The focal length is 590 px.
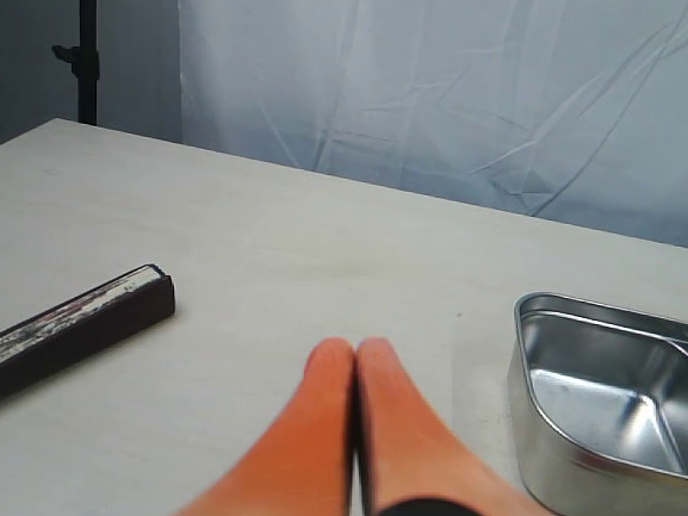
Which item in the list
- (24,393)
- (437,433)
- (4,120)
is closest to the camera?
(437,433)

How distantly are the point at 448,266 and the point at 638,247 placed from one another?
26.2 cm

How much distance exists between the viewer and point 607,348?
438mm

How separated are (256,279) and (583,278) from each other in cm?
32.9

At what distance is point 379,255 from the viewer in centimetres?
56.8

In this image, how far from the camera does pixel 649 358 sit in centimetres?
43.5

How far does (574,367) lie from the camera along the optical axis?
0.448 m

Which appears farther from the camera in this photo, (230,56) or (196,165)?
(230,56)

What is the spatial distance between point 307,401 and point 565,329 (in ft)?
1.261

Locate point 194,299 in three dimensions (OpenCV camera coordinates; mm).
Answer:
(-116, 32, 463)

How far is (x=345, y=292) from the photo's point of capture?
1.652 ft

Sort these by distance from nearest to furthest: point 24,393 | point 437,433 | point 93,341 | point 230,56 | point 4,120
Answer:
1. point 437,433
2. point 24,393
3. point 93,341
4. point 230,56
5. point 4,120

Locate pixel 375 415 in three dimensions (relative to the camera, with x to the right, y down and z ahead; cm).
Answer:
(0.5, 2.3, 8.8)

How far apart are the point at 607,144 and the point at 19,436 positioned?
68.1cm

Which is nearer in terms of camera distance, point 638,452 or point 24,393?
point 24,393

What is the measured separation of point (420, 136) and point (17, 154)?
46.5 cm

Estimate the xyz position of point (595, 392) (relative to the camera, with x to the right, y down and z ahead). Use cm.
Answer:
(18.7, 10.0, 44.3)

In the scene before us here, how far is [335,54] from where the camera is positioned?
2.343 ft

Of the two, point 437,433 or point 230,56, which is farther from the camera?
point 230,56

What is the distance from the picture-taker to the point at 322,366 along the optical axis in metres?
0.103

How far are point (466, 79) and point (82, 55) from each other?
0.487 meters

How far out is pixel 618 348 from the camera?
17.21 inches

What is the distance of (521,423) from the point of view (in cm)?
35.7
